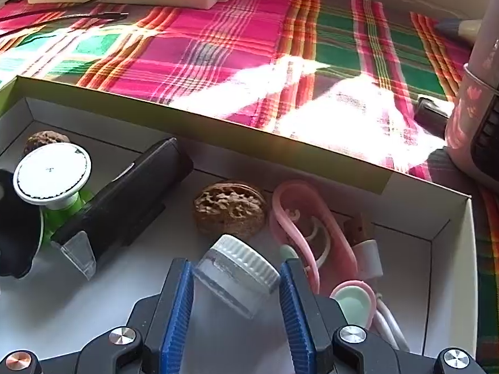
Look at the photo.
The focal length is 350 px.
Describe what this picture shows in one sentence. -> A gripper reaches into a shallow box of small odds and ends, which sits on a brightly coloured plaid cloth.
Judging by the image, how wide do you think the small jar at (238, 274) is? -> 2.7 centimetres
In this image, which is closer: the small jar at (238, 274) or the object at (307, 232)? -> The small jar
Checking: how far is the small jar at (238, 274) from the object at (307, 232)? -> 3.8 centimetres
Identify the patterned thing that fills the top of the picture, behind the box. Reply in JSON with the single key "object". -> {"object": "plaid cloth"}
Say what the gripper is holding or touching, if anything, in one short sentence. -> The gripper has a small clear container with a ridged white lid between its fingers.
